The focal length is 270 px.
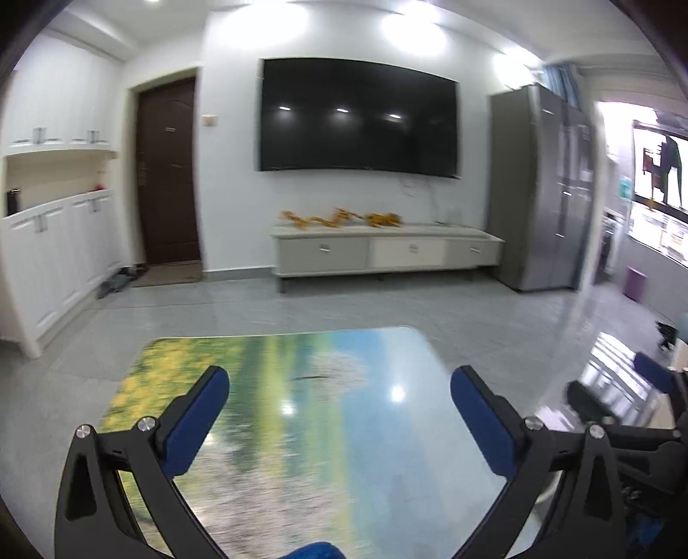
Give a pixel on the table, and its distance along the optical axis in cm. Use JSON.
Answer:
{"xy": [366, 379], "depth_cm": 40.7}

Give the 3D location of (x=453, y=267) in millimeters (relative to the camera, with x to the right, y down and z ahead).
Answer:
(888, -174, 1955)

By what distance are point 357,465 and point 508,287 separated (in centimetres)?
220.8

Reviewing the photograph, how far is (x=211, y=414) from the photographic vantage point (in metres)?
0.091

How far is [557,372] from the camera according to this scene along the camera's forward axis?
96.0cm

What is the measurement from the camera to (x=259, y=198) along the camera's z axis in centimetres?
177.8

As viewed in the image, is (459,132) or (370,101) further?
(459,132)

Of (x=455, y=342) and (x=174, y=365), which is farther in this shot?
(x=455, y=342)

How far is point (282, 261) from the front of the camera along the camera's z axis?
1694 millimetres

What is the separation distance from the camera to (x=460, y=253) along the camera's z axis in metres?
1.914

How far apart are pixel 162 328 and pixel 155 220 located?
5.124 feet

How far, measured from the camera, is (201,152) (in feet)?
5.138

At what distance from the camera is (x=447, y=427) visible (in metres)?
0.308

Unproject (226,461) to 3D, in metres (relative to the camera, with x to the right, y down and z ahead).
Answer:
(-0.141, 0.212, 0.254)

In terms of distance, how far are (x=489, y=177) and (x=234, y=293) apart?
235.9 cm

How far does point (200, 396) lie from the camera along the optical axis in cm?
8.5

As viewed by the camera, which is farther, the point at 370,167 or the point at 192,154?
the point at 192,154

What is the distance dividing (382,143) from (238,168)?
105.0cm
